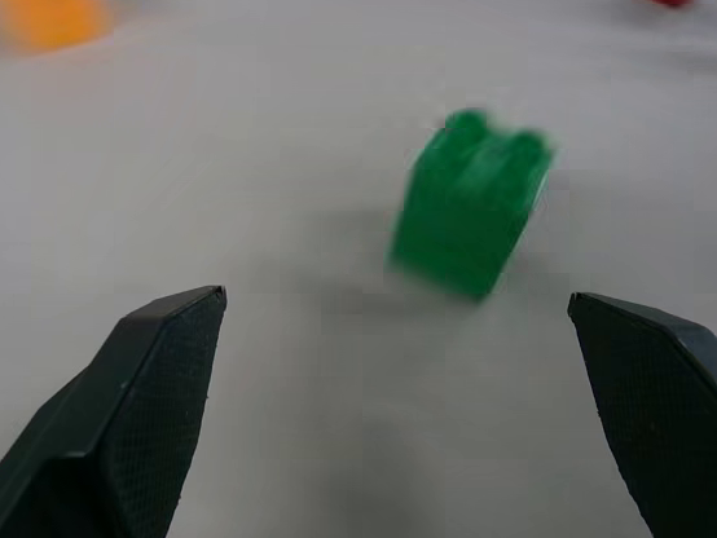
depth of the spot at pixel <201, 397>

0.08 m

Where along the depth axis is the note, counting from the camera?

not in view

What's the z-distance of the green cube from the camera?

0.13 m

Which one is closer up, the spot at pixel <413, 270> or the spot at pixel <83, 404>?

the spot at pixel <83, 404>

